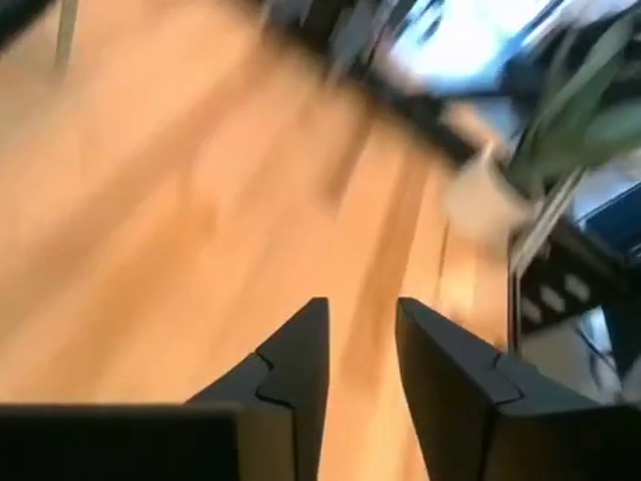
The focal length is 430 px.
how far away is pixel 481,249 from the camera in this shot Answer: roughly 20.8 in
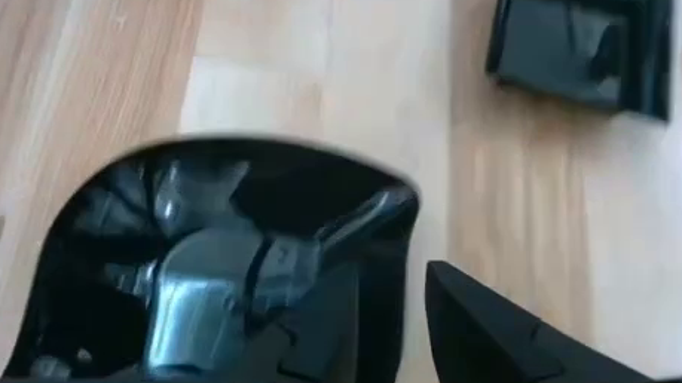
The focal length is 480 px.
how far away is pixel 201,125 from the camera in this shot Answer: roughly 6.1 in
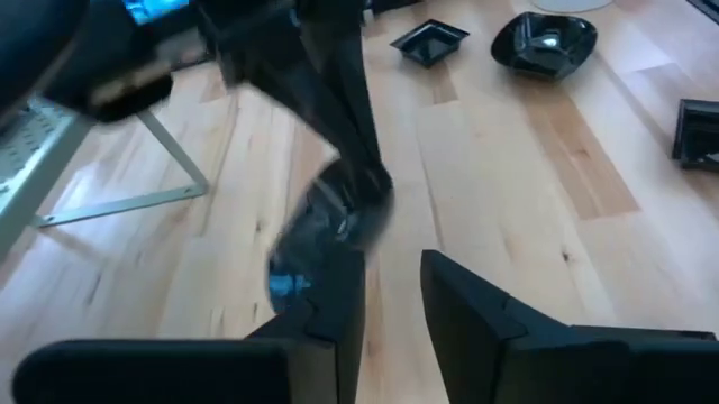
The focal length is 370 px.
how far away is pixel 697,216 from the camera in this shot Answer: roughly 8.8 in
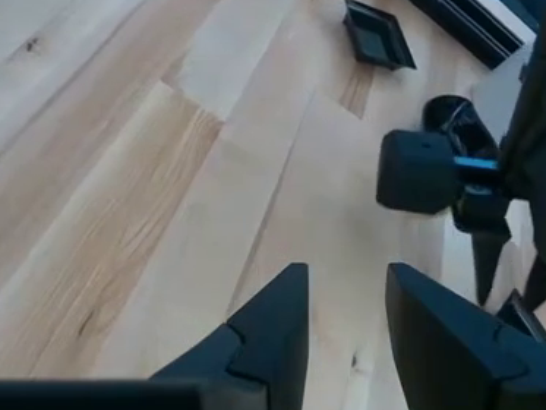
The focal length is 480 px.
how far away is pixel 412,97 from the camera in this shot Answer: roughly 16.0 in
